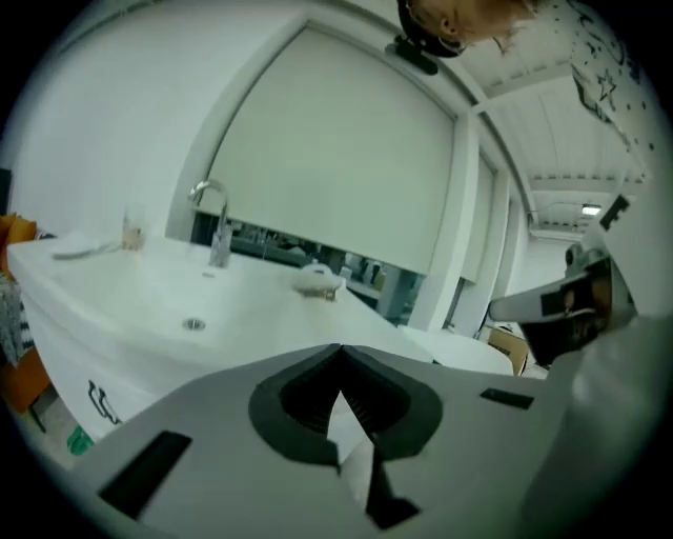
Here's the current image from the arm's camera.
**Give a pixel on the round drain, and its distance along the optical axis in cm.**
(194,324), 19.4 cm

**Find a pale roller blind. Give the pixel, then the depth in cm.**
(338,158), 77.2 cm

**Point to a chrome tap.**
(220,247)

